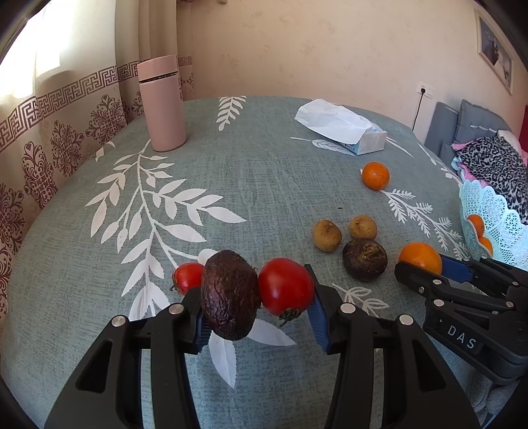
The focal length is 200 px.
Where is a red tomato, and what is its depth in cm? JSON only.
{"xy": [286, 289], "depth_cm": 8.2}
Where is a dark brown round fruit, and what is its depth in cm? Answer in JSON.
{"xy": [230, 282], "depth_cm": 7.9}
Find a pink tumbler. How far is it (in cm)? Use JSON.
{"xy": [158, 75], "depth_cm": 21.3}
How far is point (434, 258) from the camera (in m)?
0.122
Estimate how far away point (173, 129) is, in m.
0.289
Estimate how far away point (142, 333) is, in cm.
6.2
